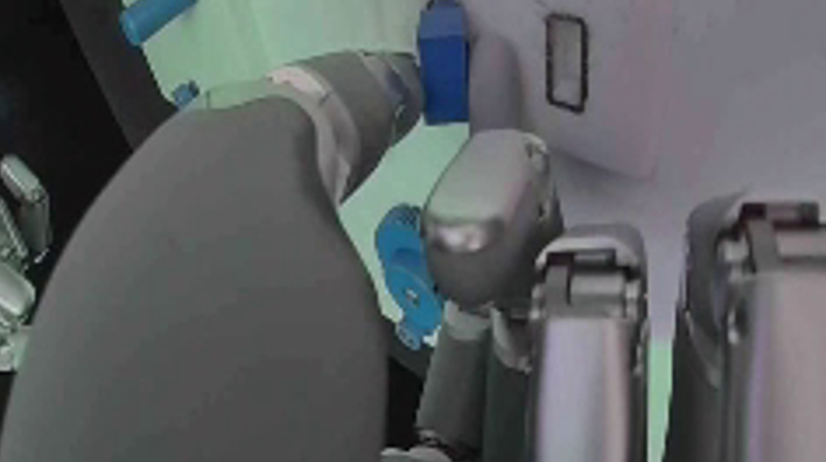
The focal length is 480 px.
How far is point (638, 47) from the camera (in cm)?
10.5
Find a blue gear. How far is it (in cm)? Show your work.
Position in the image: (400, 250)
Edge pixels: (392, 212), (425, 340)
Span in the image = √((425 - 392)² + (340 - 212)²) = 132 px
Actual span ≈ 6.4 cm
Depth = focal length × actual span / span in the image = 480 × 6.4 / 132 = 23.3 cm
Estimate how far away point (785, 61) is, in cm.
8.7
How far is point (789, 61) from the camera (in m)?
0.087
